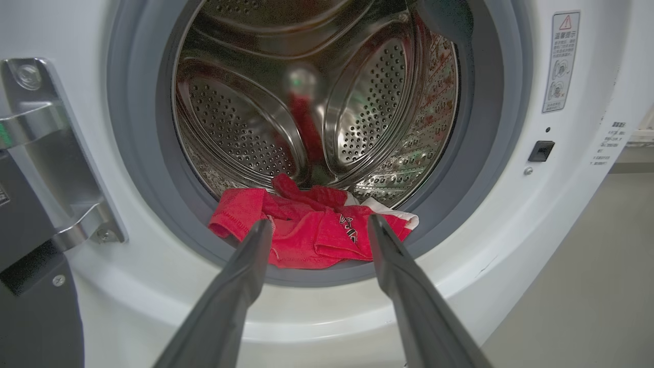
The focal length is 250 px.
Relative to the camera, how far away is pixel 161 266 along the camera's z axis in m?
0.216

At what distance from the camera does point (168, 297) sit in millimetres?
236

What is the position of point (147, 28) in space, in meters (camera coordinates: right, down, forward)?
(-0.096, -0.080, 0.132)

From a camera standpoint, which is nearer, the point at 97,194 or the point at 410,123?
the point at 97,194

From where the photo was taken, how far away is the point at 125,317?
0.221 meters

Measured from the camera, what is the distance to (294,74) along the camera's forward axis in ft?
1.534

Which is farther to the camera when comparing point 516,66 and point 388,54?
point 388,54

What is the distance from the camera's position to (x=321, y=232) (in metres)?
0.293

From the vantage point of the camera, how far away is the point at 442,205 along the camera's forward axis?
263mm

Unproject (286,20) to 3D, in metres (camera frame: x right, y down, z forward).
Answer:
(-0.062, -0.249, 0.398)

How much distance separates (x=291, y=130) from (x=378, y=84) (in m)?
0.196

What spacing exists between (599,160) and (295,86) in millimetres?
438

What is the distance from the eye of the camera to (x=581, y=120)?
215mm

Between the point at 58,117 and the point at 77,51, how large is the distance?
0.140ft

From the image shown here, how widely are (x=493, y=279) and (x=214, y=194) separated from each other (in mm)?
345

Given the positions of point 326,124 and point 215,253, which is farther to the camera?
point 326,124

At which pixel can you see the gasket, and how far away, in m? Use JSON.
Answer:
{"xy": [485, 154], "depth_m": 0.226}

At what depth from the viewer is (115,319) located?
220 mm
